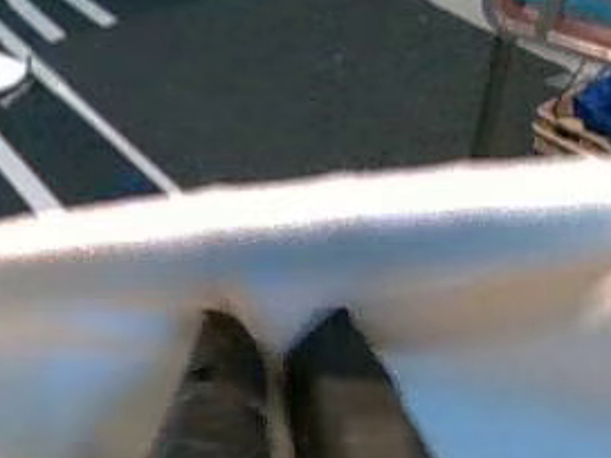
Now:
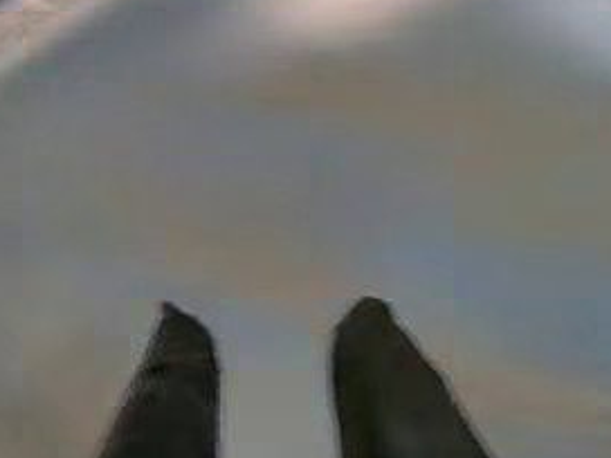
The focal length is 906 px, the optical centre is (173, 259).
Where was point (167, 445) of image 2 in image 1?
on the gripper
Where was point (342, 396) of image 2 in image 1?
on the gripper
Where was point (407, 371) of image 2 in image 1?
on the gripper
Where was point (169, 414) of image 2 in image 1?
on the gripper
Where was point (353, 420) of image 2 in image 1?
on the gripper
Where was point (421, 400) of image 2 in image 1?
on the gripper
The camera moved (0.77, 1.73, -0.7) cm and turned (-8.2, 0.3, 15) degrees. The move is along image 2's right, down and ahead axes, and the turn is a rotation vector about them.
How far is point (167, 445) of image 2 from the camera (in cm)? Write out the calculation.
In image 1: it moves with the camera, so can't triangulate
Estimated depth: about 7.5 cm
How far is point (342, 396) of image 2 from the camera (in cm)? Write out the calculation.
In image 1: it moves with the camera, so can't triangulate
Estimated depth: about 8.8 cm
